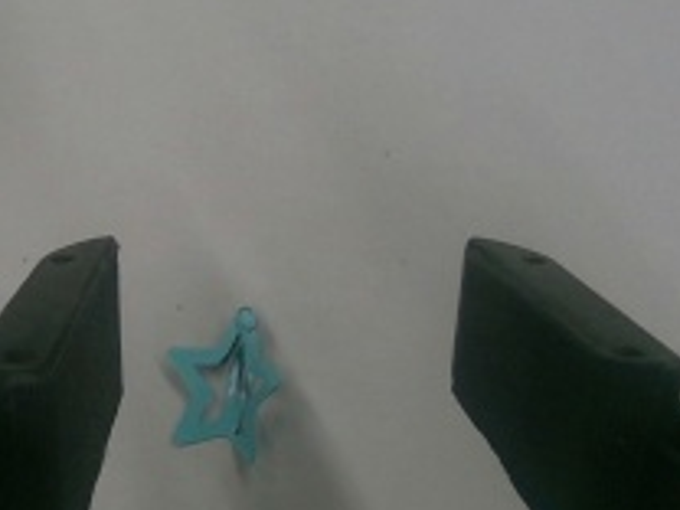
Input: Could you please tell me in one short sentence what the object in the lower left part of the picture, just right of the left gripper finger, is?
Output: It is a teal star-shaped clip.
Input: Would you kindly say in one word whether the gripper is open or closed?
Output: Open
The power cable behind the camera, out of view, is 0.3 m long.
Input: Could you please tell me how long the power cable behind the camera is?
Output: 0.3 m
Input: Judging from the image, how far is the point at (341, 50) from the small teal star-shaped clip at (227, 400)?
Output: 9.2 centimetres.
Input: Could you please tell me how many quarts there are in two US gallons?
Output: 8 quarts
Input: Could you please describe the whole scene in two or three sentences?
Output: A teal star-shaped clip lies on a plain, pale surface. Two dark gripper fingers come in from the left and right edges, with the clip in the lower left part of the space between them.
